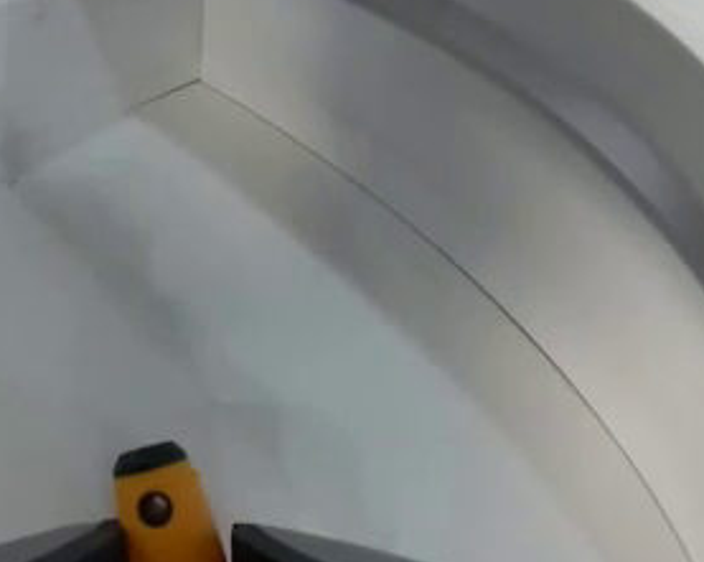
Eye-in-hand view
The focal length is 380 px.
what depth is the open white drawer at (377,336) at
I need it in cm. Approximately 17.3 centimeters.
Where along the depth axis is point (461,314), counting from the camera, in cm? About 19.6 centimeters.
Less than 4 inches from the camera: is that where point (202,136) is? no
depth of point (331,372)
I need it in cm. Somewhere near 15.6 centimeters.
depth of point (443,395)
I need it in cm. The camera is 17.2 centimeters from point (443,395).
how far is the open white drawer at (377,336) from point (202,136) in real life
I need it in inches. ~5.3 inches
